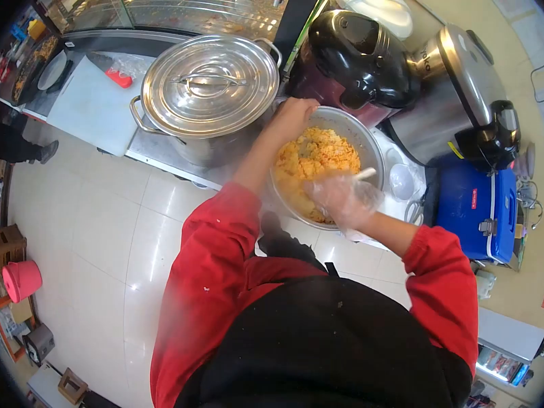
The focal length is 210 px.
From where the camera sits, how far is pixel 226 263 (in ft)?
0.874

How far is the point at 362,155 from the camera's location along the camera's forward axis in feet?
1.415

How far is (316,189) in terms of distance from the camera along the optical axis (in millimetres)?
359

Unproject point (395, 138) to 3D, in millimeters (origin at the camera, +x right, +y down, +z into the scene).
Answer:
(364, -195, 525)

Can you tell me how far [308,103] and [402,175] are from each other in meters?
0.371

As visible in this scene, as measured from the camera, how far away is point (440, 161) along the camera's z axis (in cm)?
56.6

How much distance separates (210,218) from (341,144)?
1.117 ft

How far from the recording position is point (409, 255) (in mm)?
272

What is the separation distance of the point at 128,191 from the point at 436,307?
4.907ft

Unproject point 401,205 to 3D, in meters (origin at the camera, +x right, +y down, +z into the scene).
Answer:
(0.374, 0.004, 0.527)

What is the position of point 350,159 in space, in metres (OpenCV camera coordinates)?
(0.176, -0.100, 0.446)

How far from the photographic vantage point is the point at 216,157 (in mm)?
437

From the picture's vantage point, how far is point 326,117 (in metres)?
0.400

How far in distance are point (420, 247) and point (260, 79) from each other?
371 mm

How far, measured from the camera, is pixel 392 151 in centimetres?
53.2

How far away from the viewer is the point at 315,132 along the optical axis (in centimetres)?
46.0

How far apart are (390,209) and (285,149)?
0.339m
